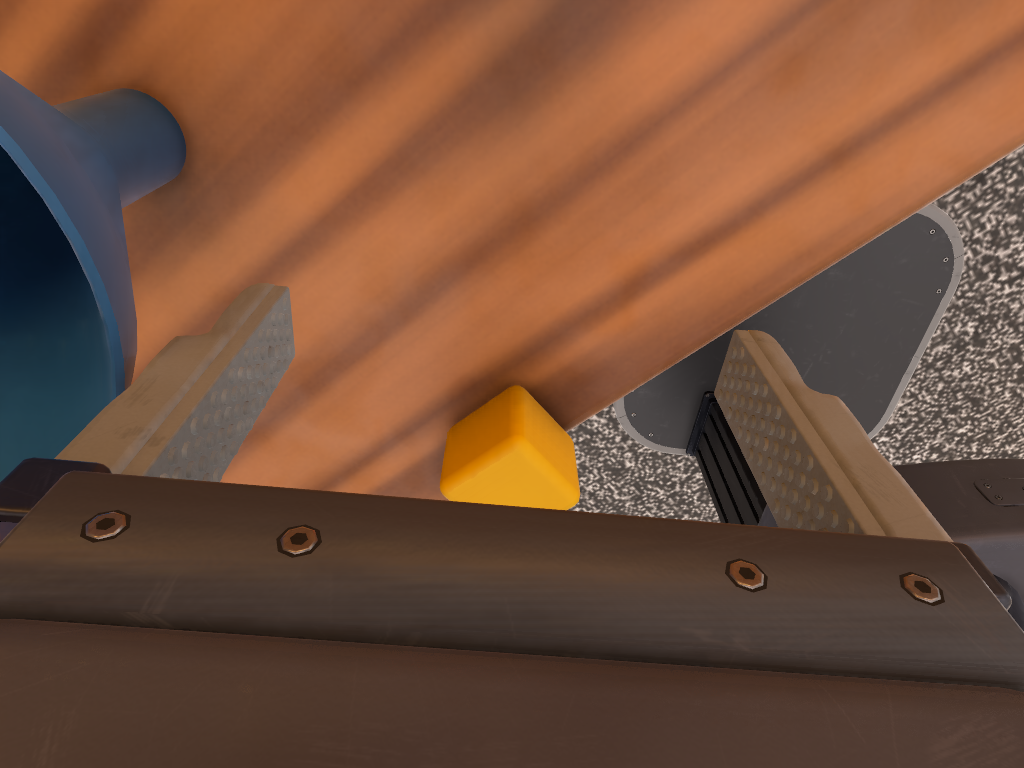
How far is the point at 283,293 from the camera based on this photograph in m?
0.152

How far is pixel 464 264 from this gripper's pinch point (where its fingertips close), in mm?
90

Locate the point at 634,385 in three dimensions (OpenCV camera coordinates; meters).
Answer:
(0.053, 0.001, 0.275)

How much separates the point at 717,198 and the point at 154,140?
19.1 centimetres

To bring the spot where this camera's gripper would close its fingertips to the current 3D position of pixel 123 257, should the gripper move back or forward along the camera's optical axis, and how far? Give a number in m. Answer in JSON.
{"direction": "back", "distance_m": 0.038}

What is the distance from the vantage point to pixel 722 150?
0.727 feet

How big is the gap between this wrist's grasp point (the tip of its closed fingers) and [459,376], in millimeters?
111

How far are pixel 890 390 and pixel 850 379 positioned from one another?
0.245 ft

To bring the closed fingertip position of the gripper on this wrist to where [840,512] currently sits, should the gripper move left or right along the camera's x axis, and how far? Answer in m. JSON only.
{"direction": "right", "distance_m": 0.056}

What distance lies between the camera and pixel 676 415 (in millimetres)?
1072

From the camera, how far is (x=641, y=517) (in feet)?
0.259

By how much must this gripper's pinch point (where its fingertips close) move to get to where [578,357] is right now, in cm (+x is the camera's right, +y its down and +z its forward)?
(2.8, 0.0, 10.3)

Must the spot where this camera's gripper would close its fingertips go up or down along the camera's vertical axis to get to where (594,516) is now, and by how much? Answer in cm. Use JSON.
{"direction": "down", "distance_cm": 2.7}

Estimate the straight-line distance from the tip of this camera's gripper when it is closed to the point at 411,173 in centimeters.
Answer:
9.7

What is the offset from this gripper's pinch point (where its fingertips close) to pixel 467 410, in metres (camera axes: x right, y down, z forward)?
(-0.020, 0.023, 0.117)

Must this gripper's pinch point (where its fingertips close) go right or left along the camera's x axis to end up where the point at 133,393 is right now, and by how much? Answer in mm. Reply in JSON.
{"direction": "left", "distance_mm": 66}

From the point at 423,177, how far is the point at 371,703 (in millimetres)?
201

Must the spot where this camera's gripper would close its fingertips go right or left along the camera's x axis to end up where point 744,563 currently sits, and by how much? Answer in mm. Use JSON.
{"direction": "right", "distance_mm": 27}

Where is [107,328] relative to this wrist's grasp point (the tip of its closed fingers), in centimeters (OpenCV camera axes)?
(-7.2, 0.1, -5.1)

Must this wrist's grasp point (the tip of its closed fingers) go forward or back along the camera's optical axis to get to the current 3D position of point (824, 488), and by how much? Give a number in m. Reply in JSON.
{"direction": "back", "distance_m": 0.052}
